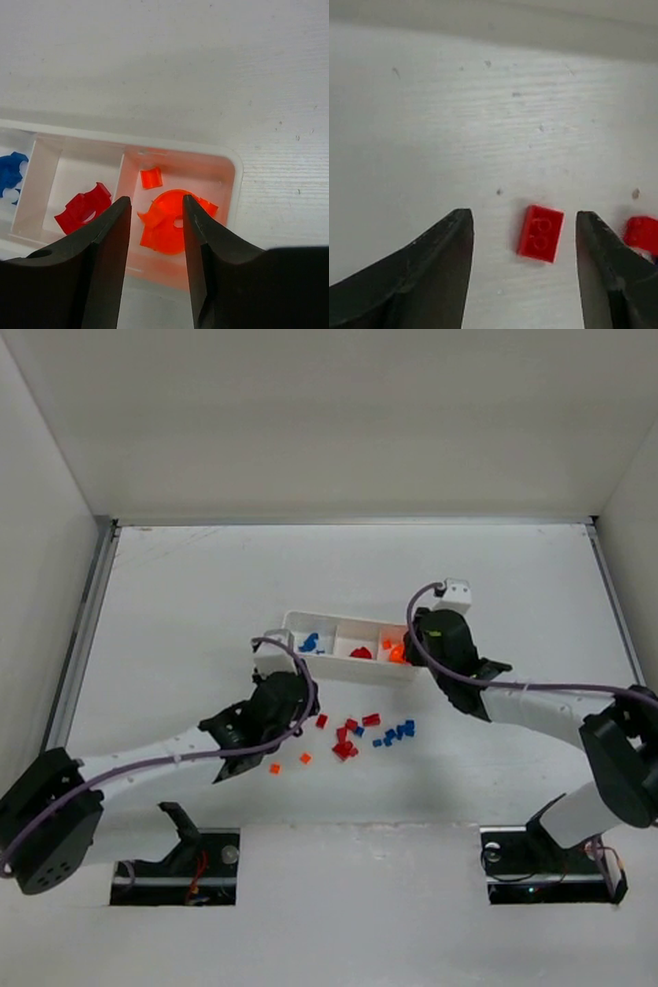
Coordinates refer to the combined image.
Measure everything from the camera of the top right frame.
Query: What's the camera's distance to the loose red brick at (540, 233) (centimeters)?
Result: Around 21.8cm.
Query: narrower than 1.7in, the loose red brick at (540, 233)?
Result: Yep.
